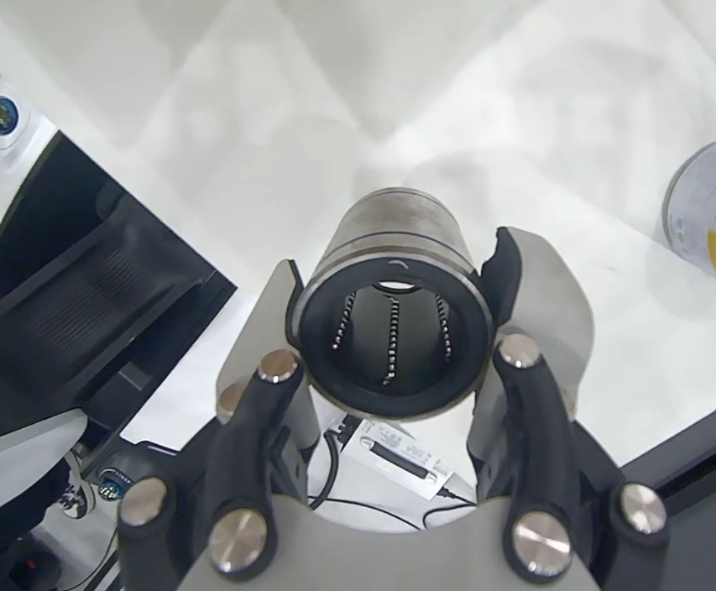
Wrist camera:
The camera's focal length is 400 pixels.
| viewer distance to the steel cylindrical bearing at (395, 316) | 12cm. |
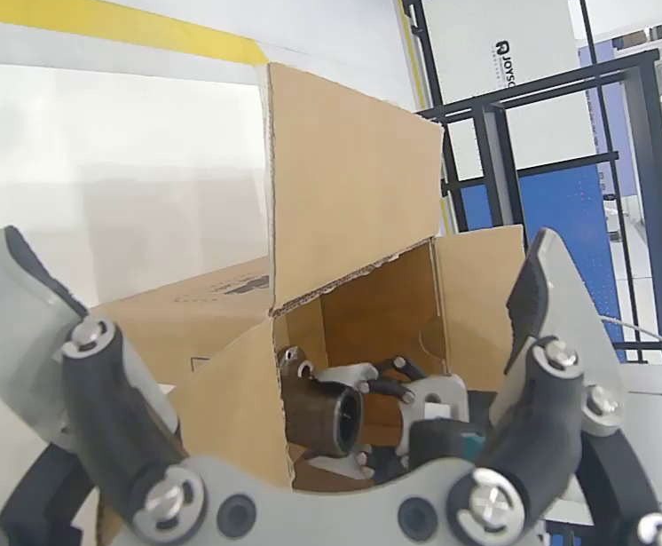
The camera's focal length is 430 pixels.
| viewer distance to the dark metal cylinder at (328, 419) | 32cm. |
